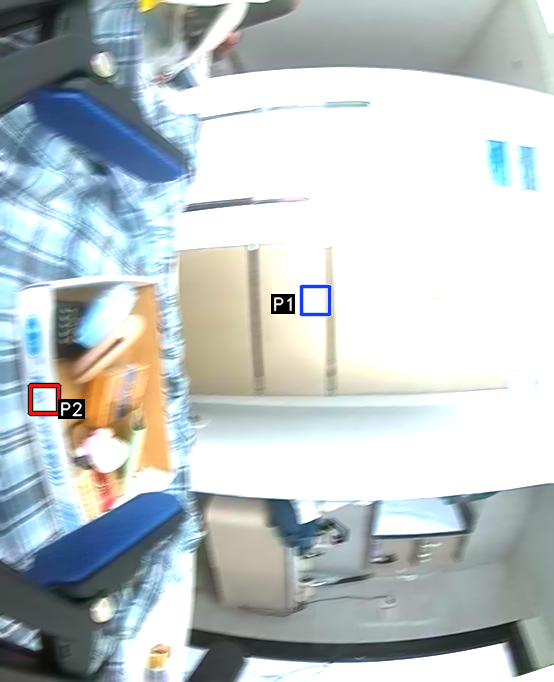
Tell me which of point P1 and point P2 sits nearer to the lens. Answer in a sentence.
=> Comparing point P1 and point P2, the smaller distance from the camera belongs to point P2.
